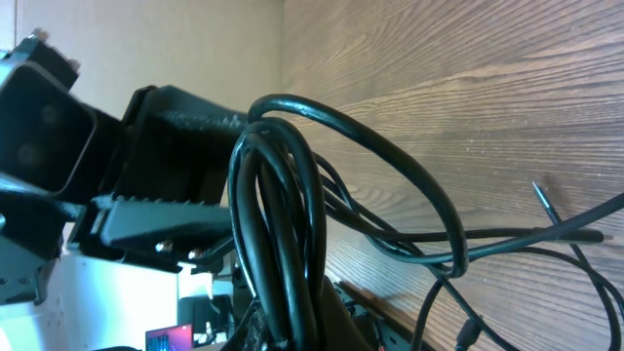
**Question:** Which has more distance from the camera: the spot at pixel 540,110 or the spot at pixel 385,135?
**Answer:** the spot at pixel 385,135

**Question:** How far away from the viewer does the coil at 283,195 sit?
**Answer:** 7.6 centimetres

**Question:** I need to know which is nearer the camera, the spot at pixel 575,266 or the spot at pixel 146,44.
**Answer:** the spot at pixel 575,266

